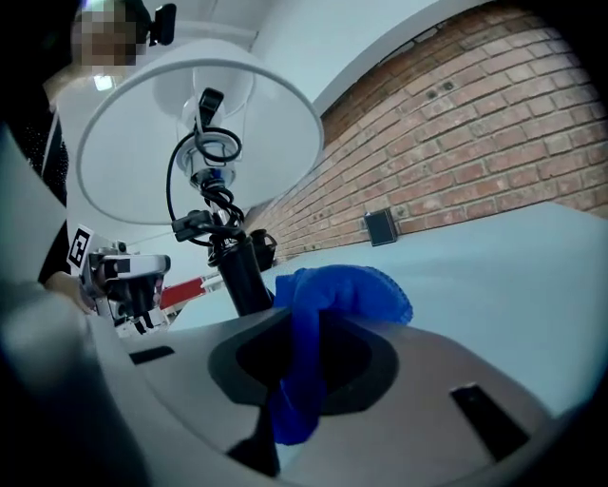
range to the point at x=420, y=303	144mm
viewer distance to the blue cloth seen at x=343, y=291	94mm
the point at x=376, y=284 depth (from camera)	92mm
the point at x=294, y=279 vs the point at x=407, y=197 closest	the point at x=294, y=279
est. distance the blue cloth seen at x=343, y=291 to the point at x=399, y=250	369mm
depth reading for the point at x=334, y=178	711mm
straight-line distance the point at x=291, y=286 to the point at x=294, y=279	6mm
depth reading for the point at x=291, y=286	109mm
